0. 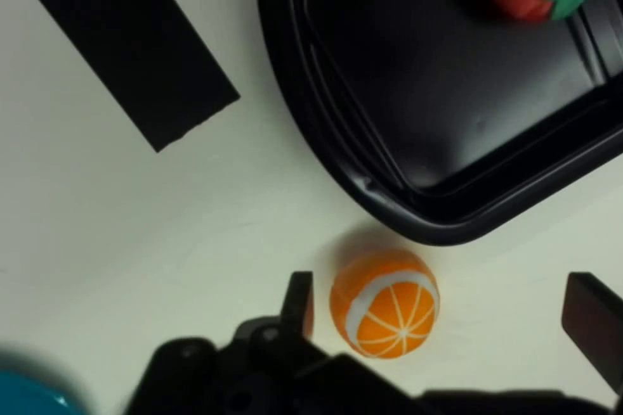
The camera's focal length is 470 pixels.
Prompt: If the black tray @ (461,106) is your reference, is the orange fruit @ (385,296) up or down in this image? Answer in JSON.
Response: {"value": "down"}

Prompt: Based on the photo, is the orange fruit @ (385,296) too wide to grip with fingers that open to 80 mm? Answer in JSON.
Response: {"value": false}

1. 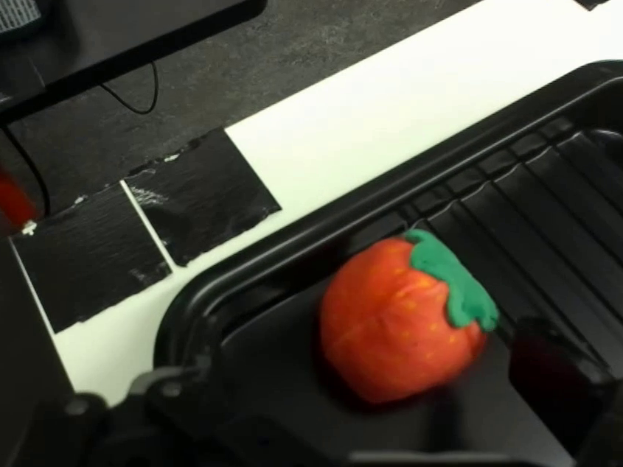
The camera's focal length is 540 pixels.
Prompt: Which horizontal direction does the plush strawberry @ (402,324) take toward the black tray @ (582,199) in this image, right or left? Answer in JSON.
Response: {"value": "right"}

